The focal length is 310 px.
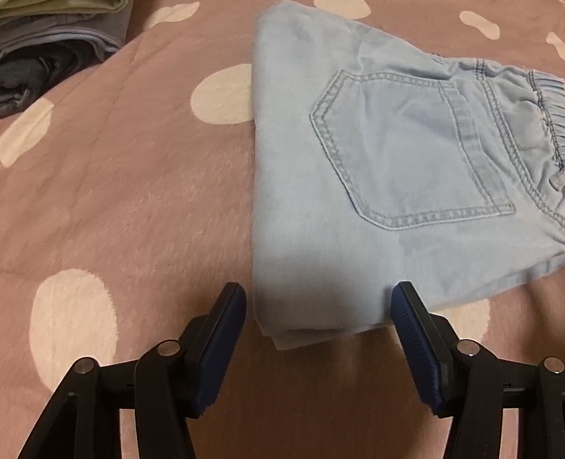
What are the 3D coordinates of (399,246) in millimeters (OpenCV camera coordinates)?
(55, 8, 141)

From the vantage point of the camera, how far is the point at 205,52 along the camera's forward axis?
0.232 meters

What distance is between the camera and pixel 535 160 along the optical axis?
0.481ft

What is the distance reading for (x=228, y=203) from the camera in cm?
16.8

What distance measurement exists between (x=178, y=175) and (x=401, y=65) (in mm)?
161

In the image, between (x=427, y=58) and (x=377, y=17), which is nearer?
(x=427, y=58)

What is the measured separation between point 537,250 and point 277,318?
0.131 metres

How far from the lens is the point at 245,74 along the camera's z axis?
218 millimetres

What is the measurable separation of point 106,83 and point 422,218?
10.41 inches

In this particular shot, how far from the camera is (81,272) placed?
148 mm

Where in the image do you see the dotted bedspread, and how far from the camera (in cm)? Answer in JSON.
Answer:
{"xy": [123, 191], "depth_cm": 17.2}

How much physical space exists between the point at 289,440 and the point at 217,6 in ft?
1.228

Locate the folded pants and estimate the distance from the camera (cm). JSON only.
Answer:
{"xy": [399, 186], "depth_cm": 15.6}

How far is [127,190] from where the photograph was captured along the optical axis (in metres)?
0.172

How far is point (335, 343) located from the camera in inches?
5.28

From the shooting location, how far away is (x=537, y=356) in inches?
4.86

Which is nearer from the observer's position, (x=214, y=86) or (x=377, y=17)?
(x=214, y=86)

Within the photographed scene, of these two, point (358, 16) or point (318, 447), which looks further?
point (358, 16)

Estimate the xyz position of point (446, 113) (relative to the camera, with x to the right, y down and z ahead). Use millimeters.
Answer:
(105, -75, 172)
